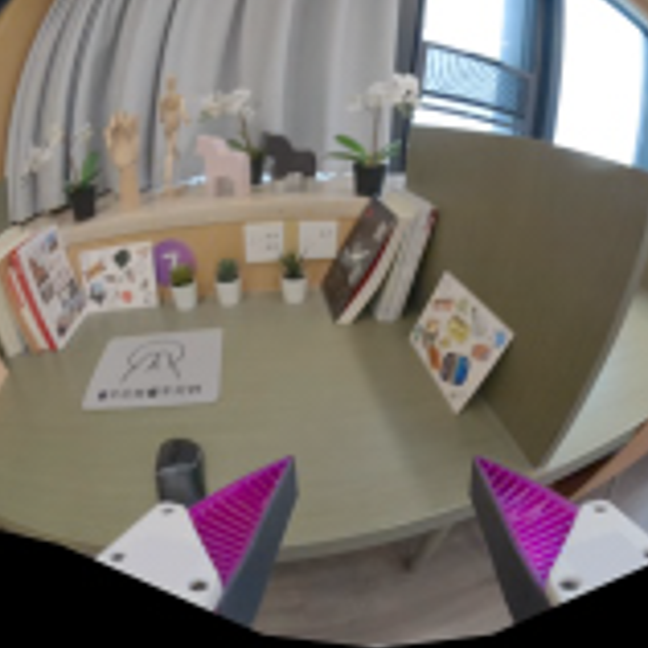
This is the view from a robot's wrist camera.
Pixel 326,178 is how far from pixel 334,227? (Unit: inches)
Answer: 11.1 inches
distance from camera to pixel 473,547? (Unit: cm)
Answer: 96.7 centimeters
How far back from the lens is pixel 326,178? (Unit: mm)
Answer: 978 millimeters
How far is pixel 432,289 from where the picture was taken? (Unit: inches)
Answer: 26.3 inches
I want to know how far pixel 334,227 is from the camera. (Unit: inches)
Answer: 30.8 inches
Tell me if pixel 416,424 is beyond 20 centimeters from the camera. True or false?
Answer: true
